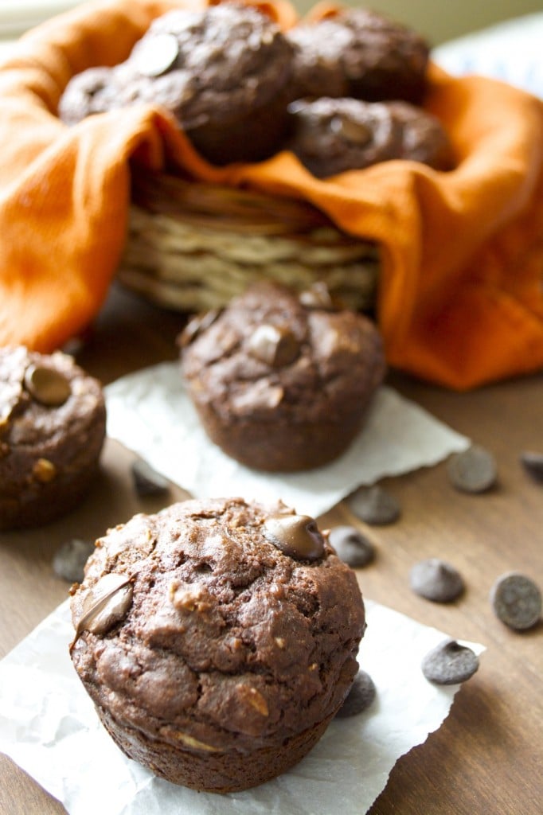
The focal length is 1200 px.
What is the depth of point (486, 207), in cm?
44.9
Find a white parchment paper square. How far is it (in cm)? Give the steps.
Pixel: (217, 475)
Edge pixels: (107, 429), (465, 448)
Apparent size = sqrt((465 - 107)**2 + (448 - 429)**2) = 359 px
Physical size ~ 13.0 cm
Depth = focal length * physical size / apparent size = 1200 * 13.0 / 359 = 43.5 cm
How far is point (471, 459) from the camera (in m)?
0.431
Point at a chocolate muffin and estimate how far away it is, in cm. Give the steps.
Pixel: (216, 640)
Edge pixels: (200, 789), (234, 498)
Apparent size = sqrt((234 - 200)**2 + (789 - 498)**2) = 293 px
Physical size ~ 7.7 cm
Depth = focal length * physical size / apparent size = 1200 * 7.7 / 293 = 31.5 cm
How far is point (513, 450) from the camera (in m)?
0.444
